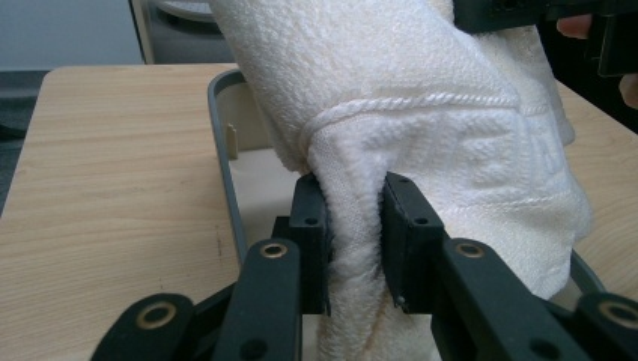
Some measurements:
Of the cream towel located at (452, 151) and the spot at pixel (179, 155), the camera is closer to the cream towel located at (452, 151).
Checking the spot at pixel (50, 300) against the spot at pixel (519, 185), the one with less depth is the spot at pixel (519, 185).
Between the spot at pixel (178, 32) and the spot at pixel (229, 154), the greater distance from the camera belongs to the spot at pixel (178, 32).
